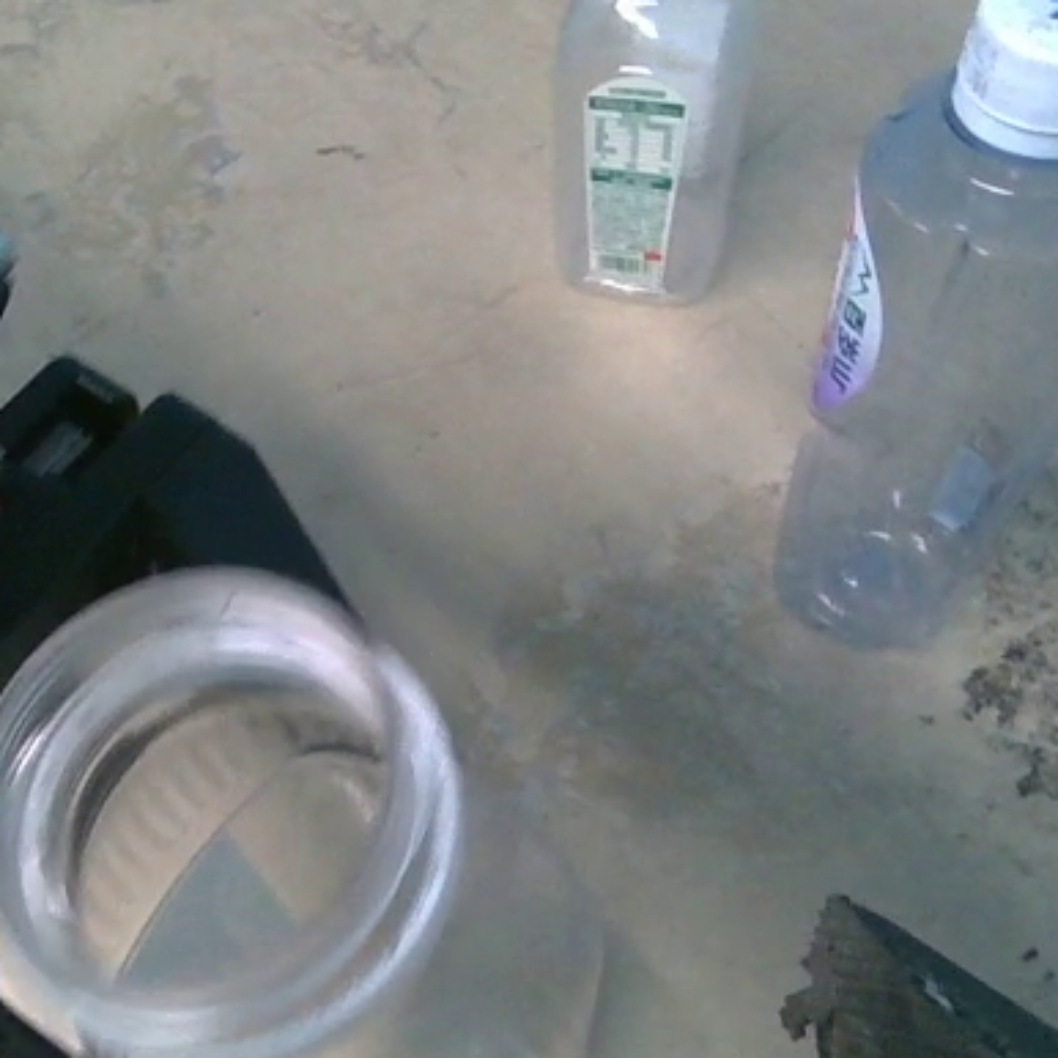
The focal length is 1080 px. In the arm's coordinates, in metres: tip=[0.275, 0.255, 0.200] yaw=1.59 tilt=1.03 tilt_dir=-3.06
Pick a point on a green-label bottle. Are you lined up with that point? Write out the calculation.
Green-label bottle: at (648, 119)
Spot straight below the gripper: (403, 971)
Error right in the image ≈ 0.064 m
Error up in the image ≈ 0.274 m
Image right, in the arm's axes = (cos(yaw), sin(yaw)) = (cos(1.59), sin(1.59)) = (-0.019, 1.000)
Image up, in the arm's axes = (-sin(yaw), cos(yaw)) = (-1.000, -0.019)
Move = error right · image right + error up · image up = 0.064 · (-0.019, 1.000) + 0.274 · (-1.000, -0.019) = (-0.275, 0.059) m
New position = tip + move = (0.275, 0.255) + (-0.275, 0.059) = (0.000, 0.314) m
Length of the move = √((-0.275)² + 0.059²) = 0.281 m
Lined up (within 0.02 m)? 0.281 ≥ 0.02, so no
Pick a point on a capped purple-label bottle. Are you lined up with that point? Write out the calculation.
Capped purple-label bottle: at (963, 365)
Spot straight below the gripper: (403, 971)
Error right in the image ≈ 0.103 m
Error up in the image ≈ 0.126 m
Image right, in the arm's axes = (cos(yaw), sin(yaw)) = (cos(1.59), sin(1.59)) = (-0.019, 1.000)
Image up, in the arm's axes = (-sin(yaw), cos(yaw)) = (-1.000, -0.019)
Move = error right · image right + error up · image up = 0.103 · (-0.019, 1.000) + 0.126 · (-1.000, -0.019) = (-0.128, 0.101) m
New position = tip + move = (0.275, 0.255) + (-0.128, 0.101) = (0.147, 0.356) m
Length of the move = √((-0.128)² + 0.101²) = 0.163 m
Lined up (within 0.02 m)? 0.163 ≥ 0.02, so no
